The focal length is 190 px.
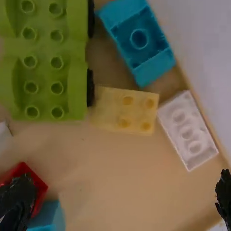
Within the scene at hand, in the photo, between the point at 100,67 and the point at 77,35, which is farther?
the point at 100,67

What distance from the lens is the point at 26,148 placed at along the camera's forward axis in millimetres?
156

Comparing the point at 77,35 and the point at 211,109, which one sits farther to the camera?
the point at 211,109

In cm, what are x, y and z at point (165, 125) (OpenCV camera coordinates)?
(4.1, 0.8, 15.0)

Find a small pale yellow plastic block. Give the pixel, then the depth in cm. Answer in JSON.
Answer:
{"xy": [125, 111], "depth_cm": 13.5}

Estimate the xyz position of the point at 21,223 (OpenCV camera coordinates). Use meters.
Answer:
(-0.042, 0.048, 0.084)

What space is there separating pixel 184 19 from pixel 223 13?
0.034 metres

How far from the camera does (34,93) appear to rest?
0.125 m

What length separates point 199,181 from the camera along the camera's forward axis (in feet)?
0.581

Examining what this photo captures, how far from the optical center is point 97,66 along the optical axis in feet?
0.483

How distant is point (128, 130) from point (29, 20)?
9.6 cm

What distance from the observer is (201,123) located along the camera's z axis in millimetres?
153

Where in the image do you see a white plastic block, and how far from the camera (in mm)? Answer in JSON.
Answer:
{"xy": [188, 130], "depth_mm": 153}

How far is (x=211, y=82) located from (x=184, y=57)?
3.4cm

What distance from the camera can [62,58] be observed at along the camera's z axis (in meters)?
0.124

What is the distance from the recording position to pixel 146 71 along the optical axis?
0.132 meters

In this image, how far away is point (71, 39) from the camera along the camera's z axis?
122mm

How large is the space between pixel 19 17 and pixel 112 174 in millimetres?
135

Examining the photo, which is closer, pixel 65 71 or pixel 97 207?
pixel 65 71
